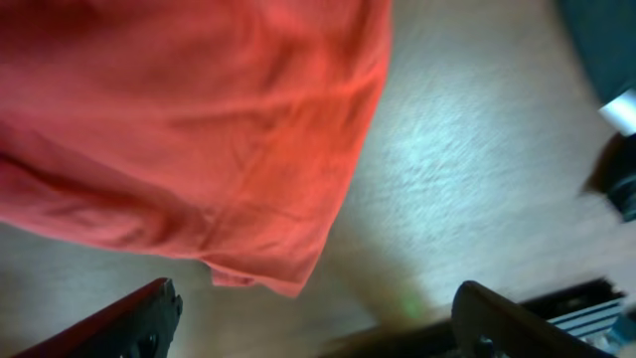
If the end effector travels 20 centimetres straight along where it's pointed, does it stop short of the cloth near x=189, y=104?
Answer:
nope
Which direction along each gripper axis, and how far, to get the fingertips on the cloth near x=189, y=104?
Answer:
6.4 centimetres to the left, 3.7 centimetres up, 9.1 centimetres forward
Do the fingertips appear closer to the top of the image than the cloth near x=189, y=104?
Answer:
nope
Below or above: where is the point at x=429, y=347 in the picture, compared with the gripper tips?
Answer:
below
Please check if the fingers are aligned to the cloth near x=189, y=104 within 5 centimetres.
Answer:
nope
